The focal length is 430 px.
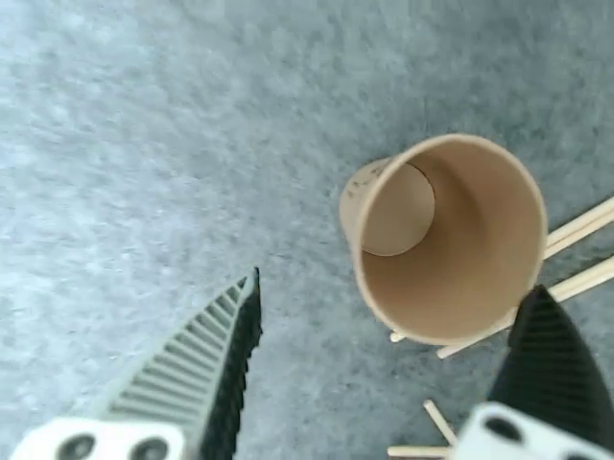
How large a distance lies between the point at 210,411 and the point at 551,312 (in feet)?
0.265

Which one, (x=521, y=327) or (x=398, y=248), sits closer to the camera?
(x=521, y=327)

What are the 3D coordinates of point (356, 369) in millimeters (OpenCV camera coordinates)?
(29, 79, 253)

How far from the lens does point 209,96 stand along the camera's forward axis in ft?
0.707

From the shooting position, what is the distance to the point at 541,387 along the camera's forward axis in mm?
83

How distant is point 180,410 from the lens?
82mm

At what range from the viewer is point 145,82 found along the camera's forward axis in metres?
0.214

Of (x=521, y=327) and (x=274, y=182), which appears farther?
(x=274, y=182)

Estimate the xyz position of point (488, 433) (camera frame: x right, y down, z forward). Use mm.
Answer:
(30, 33, 72)

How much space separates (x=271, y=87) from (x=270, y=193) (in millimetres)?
53

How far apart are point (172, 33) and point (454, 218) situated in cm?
16.1

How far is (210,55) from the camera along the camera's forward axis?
21.1 centimetres

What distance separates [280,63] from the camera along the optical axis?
21.2cm

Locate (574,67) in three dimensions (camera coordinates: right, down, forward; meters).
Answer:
(0.131, -0.081, 0.212)

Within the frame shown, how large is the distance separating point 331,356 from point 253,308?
142mm

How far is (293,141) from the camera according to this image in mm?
221

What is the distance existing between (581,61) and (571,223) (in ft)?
0.265

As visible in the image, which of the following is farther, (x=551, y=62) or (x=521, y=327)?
(x=551, y=62)

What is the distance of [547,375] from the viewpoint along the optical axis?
86 millimetres

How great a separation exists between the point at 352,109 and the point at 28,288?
20.1 cm

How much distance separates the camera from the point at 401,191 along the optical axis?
22.6 centimetres
